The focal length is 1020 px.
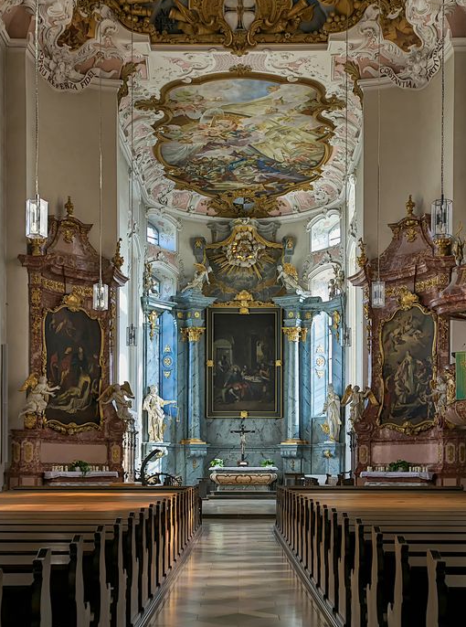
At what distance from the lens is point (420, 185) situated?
18.7 meters

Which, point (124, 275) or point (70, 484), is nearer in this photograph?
point (70, 484)

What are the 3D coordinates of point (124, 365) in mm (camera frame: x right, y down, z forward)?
(-2300, 1096, 21695)

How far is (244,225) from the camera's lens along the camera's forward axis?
30099mm

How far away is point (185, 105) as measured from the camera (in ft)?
73.5

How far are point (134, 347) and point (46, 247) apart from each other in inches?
258

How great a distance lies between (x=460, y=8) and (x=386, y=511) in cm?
1035

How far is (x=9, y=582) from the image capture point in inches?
165

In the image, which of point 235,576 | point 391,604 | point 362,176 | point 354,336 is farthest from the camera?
point 354,336

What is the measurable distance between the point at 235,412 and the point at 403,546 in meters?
25.4

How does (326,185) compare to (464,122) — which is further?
(326,185)

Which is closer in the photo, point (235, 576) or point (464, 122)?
point (235, 576)

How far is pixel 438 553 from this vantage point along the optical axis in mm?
4148

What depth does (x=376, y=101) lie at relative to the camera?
19461 mm

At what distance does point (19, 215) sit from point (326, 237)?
14.6m

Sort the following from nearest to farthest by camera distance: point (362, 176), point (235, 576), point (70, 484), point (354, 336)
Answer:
point (235, 576)
point (70, 484)
point (362, 176)
point (354, 336)

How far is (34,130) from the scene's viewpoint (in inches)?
689

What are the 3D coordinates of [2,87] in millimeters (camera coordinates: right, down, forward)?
(-3792, -3717, 16717)

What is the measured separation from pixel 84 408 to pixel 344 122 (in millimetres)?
9101

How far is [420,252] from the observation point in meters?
18.2

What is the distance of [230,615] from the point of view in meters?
8.15

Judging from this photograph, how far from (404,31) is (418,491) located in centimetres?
840

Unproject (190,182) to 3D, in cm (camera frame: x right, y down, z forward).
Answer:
(-115, -355, 2751)
